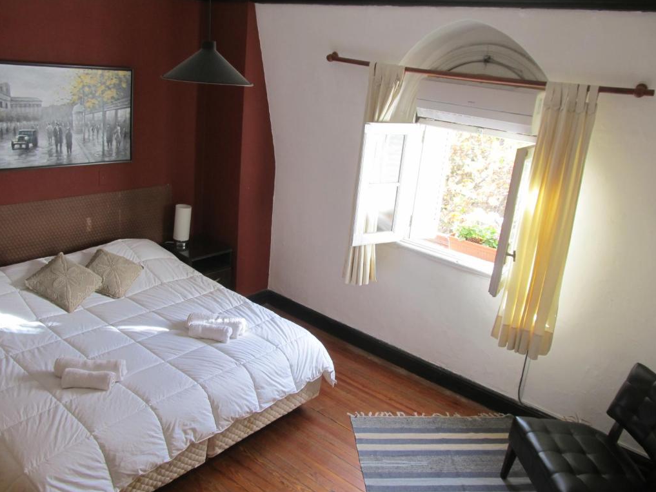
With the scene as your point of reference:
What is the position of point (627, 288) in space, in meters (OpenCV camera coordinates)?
(1.67, 0.24, 3.27)

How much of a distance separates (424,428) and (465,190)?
1.66 meters

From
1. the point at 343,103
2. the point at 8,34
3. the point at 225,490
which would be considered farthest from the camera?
the point at 343,103

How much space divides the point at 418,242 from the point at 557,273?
120 centimetres

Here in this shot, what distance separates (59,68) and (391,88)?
217 centimetres

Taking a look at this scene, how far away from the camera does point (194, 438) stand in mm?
2856

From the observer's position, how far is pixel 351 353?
4.55 m

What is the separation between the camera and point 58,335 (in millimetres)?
3277

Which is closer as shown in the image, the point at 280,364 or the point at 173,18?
the point at 280,364

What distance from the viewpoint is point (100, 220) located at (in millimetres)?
4362

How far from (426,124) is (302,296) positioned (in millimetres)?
1828

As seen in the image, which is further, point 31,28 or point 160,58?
point 160,58

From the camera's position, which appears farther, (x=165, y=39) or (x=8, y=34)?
(x=165, y=39)

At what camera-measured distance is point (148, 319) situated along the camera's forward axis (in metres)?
3.59

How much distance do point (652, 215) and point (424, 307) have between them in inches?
64.1

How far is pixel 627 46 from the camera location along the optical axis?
2.96 metres

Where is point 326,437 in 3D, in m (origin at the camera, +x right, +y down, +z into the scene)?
(-0.01, 1.15, 3.53)

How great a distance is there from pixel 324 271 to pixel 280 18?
6.44 feet

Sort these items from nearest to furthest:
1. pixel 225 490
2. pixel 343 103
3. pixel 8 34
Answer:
pixel 225 490 → pixel 8 34 → pixel 343 103

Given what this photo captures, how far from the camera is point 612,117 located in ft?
10.3

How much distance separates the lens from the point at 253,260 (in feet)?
16.7

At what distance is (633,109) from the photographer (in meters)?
3.07

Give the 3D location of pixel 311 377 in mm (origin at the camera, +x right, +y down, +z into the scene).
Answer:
(-101, 793, 3537)
